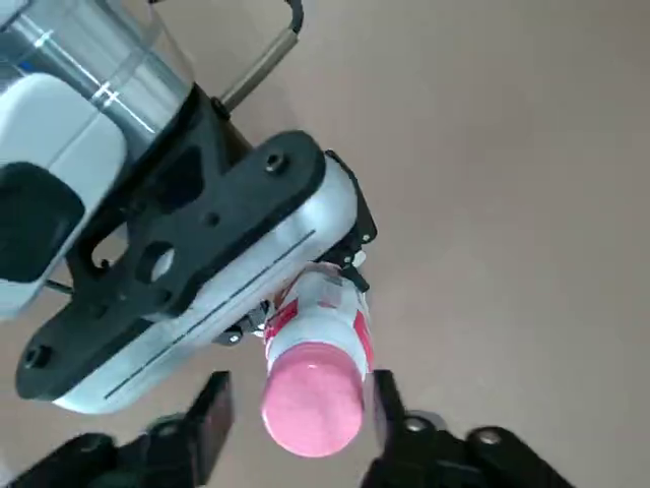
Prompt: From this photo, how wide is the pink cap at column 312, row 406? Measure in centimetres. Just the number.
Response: 3.7

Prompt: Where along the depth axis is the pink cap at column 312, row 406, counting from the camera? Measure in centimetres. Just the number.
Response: 14.3

